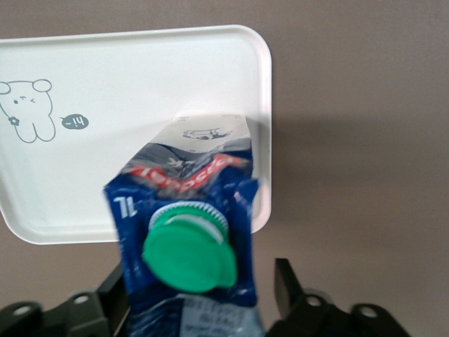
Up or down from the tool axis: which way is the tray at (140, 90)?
up
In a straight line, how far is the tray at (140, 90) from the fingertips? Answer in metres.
0.193 metres
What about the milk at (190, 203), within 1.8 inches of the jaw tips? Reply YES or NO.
NO
